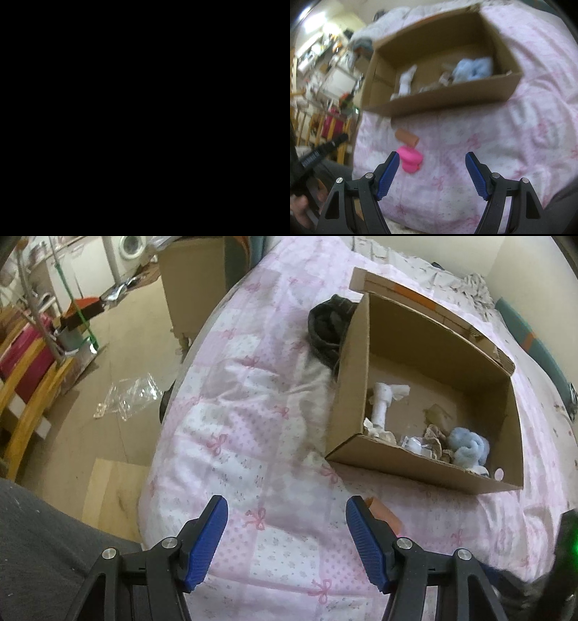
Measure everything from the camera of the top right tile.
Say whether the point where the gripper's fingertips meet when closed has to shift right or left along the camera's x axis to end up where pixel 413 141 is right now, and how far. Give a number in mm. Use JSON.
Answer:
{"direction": "left", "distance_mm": 37}

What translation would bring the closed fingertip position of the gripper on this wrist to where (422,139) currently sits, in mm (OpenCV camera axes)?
(-22, -9, 80)

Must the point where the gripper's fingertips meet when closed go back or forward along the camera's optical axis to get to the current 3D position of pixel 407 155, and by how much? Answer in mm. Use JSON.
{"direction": "forward", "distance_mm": 43}

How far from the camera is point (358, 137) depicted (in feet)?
1.013

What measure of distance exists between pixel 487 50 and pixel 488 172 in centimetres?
26.6

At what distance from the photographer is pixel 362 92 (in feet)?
0.644

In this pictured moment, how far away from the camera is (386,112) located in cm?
21.3

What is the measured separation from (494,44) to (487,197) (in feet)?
0.777

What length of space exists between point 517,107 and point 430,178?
0.623ft

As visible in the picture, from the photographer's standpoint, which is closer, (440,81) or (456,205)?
(456,205)

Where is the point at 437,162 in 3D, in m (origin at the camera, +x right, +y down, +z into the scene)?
(0.007, 0.064, 0.182)

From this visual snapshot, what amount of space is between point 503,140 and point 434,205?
0.147 meters

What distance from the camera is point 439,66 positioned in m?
0.248

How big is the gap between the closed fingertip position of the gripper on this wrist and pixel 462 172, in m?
0.064

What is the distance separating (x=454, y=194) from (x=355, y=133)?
161.9 cm

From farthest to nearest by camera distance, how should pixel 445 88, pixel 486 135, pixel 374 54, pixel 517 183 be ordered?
pixel 374 54, pixel 486 135, pixel 445 88, pixel 517 183

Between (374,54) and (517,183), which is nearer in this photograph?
(517,183)

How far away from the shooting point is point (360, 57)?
62.4 cm

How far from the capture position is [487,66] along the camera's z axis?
6.34 inches

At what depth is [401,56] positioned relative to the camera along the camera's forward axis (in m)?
0.267

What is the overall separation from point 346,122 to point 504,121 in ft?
5.533

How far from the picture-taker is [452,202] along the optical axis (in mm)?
136

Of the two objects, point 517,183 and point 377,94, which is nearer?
point 517,183

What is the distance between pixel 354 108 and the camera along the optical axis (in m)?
1.394

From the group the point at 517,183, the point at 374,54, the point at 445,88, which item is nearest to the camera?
the point at 517,183

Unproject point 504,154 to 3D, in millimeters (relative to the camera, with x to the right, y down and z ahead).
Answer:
(104, 43, 134)

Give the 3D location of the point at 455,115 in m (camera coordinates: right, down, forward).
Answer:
(0.040, -0.017, 0.192)
